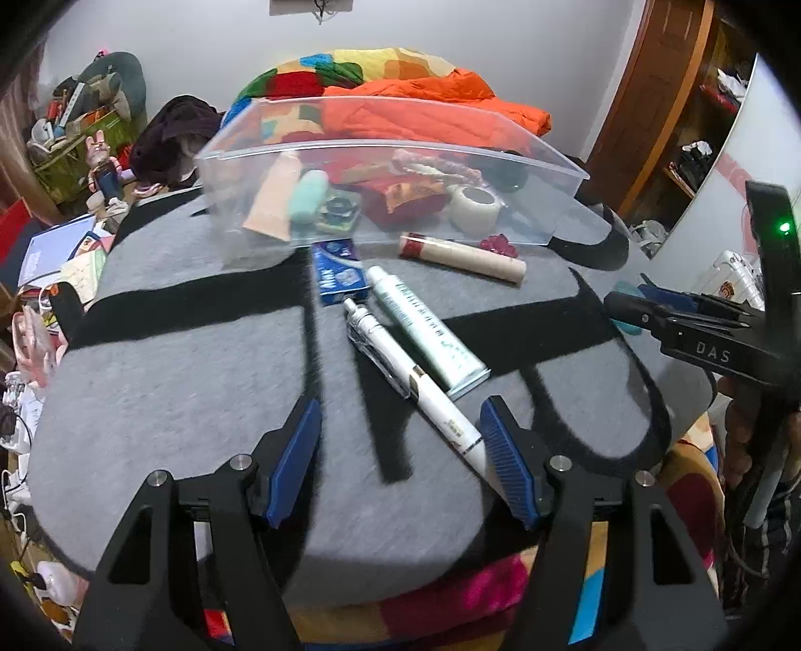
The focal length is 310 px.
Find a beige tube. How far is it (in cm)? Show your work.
Location: (421, 247)
Opposite edges: (399, 242), (525, 272)
Apparent size = √((525 − 399)² + (272 − 242)²) = 130 px
True size ≈ 8.3 cm
Distance from the camera = focal length × true size / apparent size = 310 × 8.3 / 130 = 19.8 cm
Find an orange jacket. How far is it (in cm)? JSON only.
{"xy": [432, 123], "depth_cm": 27.0}
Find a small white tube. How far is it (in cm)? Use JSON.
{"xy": [460, 369], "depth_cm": 13.4}
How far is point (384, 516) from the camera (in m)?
0.099
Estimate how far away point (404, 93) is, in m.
0.502
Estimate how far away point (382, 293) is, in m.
0.159
